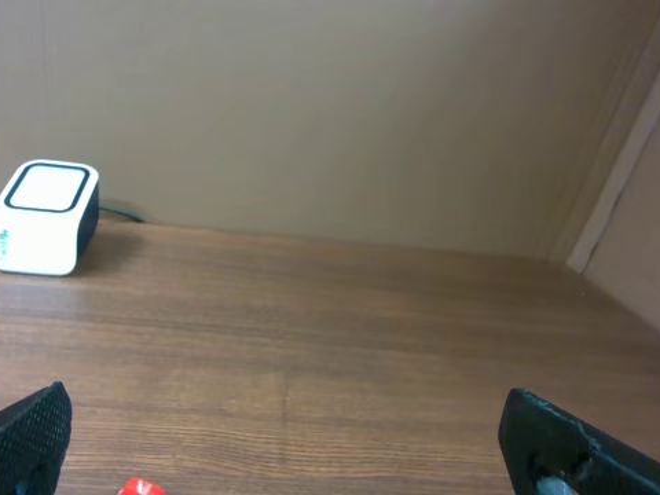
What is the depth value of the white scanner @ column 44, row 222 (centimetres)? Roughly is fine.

42cm

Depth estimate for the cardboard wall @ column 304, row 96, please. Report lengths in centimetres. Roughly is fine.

57cm

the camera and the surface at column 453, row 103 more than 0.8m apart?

nope

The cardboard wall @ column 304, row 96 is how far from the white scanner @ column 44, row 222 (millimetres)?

339mm

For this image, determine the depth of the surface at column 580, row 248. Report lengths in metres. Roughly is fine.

0.73m

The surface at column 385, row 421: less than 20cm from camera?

nope

